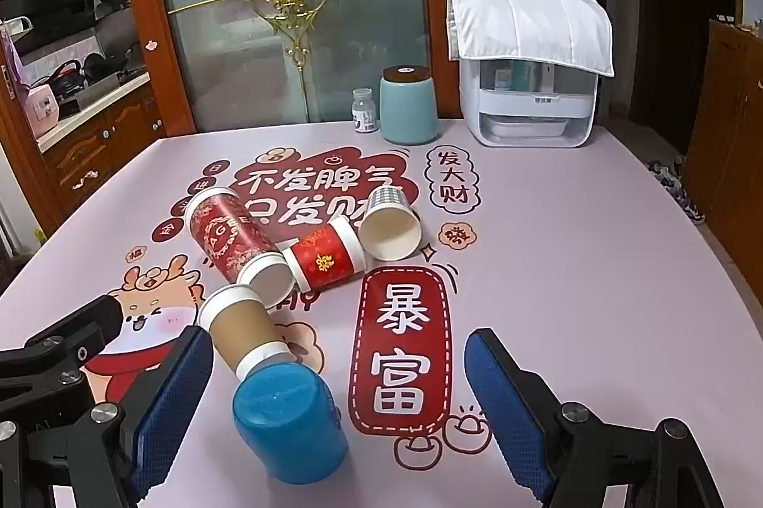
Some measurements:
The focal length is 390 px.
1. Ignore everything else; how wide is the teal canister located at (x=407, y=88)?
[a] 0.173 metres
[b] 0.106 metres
[b]
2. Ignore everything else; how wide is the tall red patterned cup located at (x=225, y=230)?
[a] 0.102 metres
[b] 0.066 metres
[b]
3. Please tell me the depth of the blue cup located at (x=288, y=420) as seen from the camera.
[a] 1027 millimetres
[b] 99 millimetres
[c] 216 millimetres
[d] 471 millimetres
[c]
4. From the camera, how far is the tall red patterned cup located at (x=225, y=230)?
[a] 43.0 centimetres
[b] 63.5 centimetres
[a]
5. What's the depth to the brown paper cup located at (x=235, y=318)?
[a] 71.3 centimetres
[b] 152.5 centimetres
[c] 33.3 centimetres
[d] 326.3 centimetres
[c]
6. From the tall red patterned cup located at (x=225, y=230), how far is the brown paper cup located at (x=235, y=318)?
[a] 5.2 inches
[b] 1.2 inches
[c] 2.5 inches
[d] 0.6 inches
[a]
